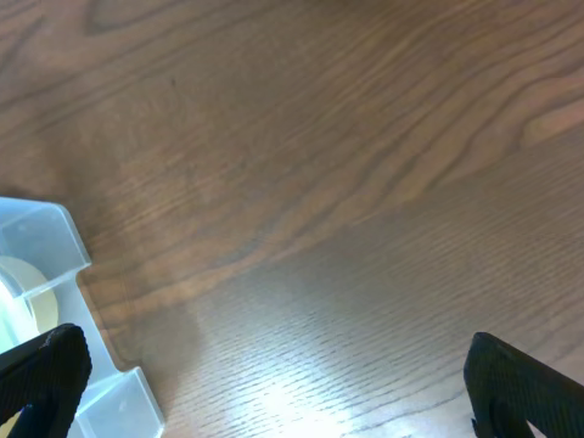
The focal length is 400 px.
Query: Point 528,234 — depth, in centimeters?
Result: About 31.7 cm
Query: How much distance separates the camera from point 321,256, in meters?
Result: About 0.332 m
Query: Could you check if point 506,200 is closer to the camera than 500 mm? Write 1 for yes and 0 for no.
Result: 1
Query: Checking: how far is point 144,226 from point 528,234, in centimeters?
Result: About 31.7 cm
